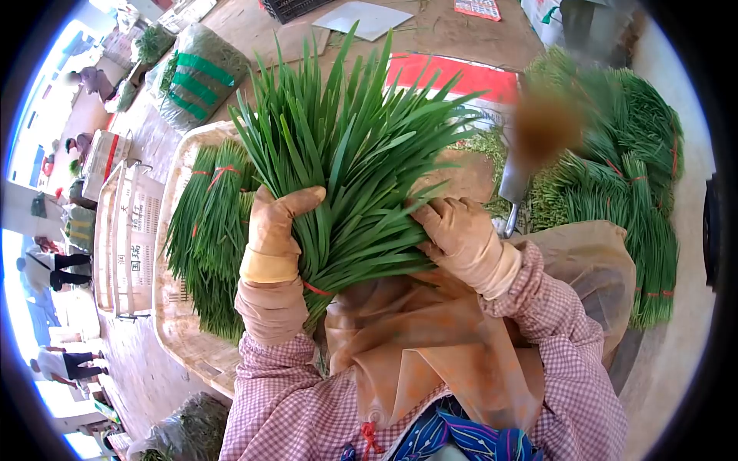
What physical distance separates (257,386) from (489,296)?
0.309 meters

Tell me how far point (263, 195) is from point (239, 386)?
25.3 cm

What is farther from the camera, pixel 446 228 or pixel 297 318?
pixel 297 318

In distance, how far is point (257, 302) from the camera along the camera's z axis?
0.225 metres

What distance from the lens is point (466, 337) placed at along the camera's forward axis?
0.277 m

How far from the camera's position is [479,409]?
0.141 m

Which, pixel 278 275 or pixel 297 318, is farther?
pixel 297 318

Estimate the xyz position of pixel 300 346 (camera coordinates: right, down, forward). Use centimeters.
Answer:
(-8.3, 15.4, 28.5)

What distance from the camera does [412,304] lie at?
0.332 m

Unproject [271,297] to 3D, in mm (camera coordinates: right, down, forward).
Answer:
(-98, 69, 233)

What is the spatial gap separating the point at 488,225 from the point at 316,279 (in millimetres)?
216

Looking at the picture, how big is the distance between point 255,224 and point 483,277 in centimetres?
25.1

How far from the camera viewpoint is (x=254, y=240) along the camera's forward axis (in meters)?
0.220

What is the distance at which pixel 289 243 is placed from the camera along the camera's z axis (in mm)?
229

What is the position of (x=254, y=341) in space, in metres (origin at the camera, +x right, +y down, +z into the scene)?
(-0.141, 0.142, 0.262)

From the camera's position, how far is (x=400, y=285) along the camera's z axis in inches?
13.86

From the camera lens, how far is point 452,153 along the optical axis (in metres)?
0.697

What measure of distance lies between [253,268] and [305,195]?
0.300 feet

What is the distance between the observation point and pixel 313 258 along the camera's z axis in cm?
26.1

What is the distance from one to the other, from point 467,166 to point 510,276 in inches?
22.13
